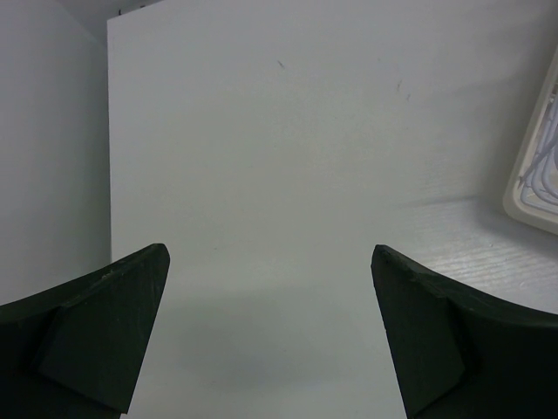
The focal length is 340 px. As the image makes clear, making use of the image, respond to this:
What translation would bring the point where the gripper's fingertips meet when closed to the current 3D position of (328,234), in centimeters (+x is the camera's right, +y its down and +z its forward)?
(5.2, 0.4, 18.5)

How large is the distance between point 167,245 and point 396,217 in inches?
9.48

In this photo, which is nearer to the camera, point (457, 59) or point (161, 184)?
point (457, 59)

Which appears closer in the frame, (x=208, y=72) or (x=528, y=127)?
(x=528, y=127)

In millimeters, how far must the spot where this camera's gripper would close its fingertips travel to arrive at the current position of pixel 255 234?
204

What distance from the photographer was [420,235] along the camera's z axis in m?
0.31

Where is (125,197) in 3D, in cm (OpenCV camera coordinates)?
(-18.5, -1.9, 40.0)

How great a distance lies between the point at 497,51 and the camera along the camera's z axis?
1.096 feet

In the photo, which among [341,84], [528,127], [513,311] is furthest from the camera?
[341,84]

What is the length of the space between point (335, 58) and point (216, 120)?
15.0cm

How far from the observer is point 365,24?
37.4 centimetres

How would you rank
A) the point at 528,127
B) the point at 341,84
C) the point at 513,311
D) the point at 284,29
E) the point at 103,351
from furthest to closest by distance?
1. the point at 284,29
2. the point at 341,84
3. the point at 528,127
4. the point at 103,351
5. the point at 513,311

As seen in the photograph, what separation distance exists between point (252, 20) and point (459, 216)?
1.066 ft

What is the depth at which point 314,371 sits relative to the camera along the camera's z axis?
31.0 centimetres

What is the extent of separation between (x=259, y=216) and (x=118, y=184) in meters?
0.18

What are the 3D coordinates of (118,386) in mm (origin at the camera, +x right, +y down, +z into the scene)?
(-51, 54, 106)

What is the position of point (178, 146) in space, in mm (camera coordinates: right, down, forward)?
(-121, -79, 398)

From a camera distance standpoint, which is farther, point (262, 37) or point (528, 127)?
point (262, 37)

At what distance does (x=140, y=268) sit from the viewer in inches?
4.80

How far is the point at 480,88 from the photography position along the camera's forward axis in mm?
330

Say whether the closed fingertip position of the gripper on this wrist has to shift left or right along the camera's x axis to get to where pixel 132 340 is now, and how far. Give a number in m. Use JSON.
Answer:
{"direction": "left", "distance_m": 0.045}

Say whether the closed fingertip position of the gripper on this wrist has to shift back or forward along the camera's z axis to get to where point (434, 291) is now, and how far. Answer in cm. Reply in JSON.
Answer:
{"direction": "back", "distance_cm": 5.9}

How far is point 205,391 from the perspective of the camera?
1.080ft

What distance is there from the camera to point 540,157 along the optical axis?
0.853 feet

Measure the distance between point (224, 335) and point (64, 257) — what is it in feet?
0.84

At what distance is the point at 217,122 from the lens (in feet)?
1.28

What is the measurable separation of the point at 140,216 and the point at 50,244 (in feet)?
0.45
